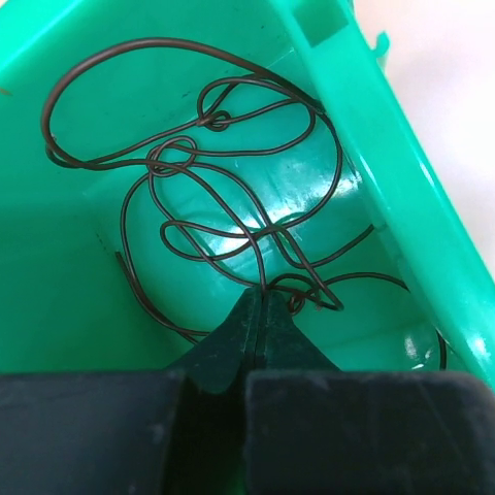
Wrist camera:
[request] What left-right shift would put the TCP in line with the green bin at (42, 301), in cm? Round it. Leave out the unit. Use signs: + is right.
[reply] -9
